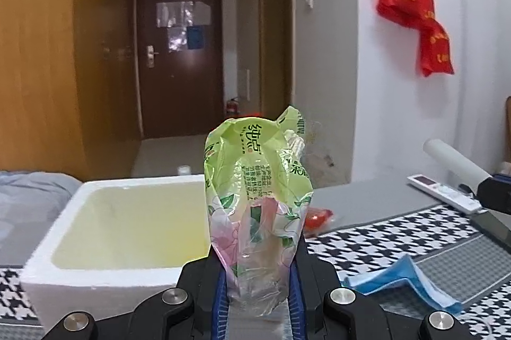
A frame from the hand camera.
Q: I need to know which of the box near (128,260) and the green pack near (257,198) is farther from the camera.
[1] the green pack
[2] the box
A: [2] the box
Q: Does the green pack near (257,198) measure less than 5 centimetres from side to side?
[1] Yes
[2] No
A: [1] Yes
